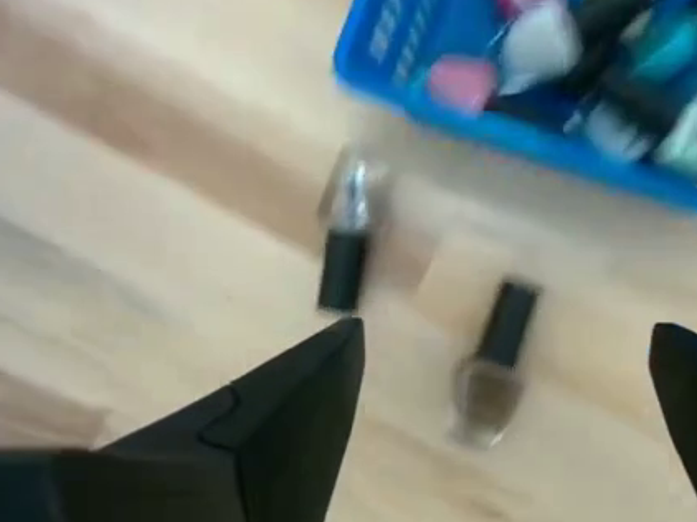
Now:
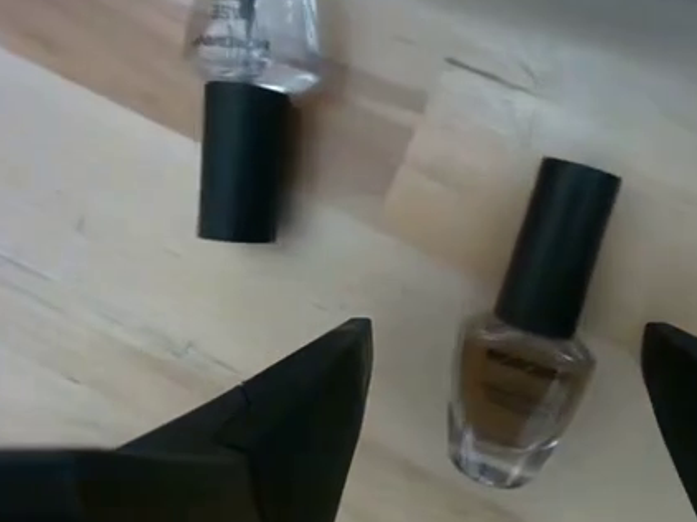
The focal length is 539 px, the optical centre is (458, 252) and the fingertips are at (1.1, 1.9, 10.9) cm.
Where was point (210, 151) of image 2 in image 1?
[328, 263]
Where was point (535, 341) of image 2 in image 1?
[497, 369]
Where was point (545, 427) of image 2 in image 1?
[501, 415]
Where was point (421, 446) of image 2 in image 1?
[428, 431]
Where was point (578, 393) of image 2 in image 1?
[518, 400]
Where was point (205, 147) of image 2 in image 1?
[325, 261]
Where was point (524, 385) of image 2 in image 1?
[490, 391]
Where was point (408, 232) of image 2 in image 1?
[429, 310]
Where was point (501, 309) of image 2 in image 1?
[481, 351]
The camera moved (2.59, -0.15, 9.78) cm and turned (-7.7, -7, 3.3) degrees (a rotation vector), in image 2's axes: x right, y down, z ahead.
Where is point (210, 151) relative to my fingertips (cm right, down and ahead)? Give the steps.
In image 1: (328, 263)
Lens distortion: small
Without the rotation = (328, 263) rotated by (7.7, 7, -3.3) degrees = (394, 196)
Parallax in x = 394 − 210 = 184 px
Pixels from centre = 394 − 458 = -64 px
Depth = (focal length × move right − pixels from centre × move ahead) ÷ parallax = (539 × 2.59 − (-64) × 9.78) ÷ 184 = (1396.01 − (-625.92)) ÷ 184 = 2021.93 ÷ 184 = 11.0 cm
Right of the camera = (x − centre x) × depth ÷ focal length = (210 − 458) × 11.0 ÷ 539 = -5.1 cm
Down from the camera = (y − centre y) × depth ÷ focal length = (151 − 252) × 11.0 ÷ 539 = -2.1 cm
Offset = (right, down, depth) − fingertips = (-5.1, -2.1, 11.0) − (1.1, 1.9, 10.9) = (-6.2, -4.0, 0.1) cm
Would the fingertips close on that exact spot? no
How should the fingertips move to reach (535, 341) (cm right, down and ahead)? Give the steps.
In image 1: (497, 369)
Lens distortion: small
Without the rotation = (497, 369) rotated by (7.7, 7, -3.3) degrees = (567, 292)
Parallax in y = 292 − 341 = -49 px
Pixels from centre = 292 − 252 = 40 px
Depth = (focal length × move down − pixels from centre × move ahead) ÷ parallax = (539 × (-0.15) − 40 × 9.78) ÷ (-49) = (-80.85 − 391.2) ÷ (-49) = -472.05 ÷ (-49) = 9.6 cm
Right of the camera = (x − centre x) × depth ÷ focal length = (535 − 458) × 9.6 ÷ 539 = 1.4 cm
Down from the camera = (y − centre y) × depth ÷ focal length = (341 − 252) × 9.6 ÷ 539 = 1.6 cm
Offset = (right, down, depth) − fingertips = (1.4, 1.6, 9.6) − (1.1, 1.9, 10.9) = (0.3, -0.3, -1.3) cm
Would the fingertips close on that exact spot? yes
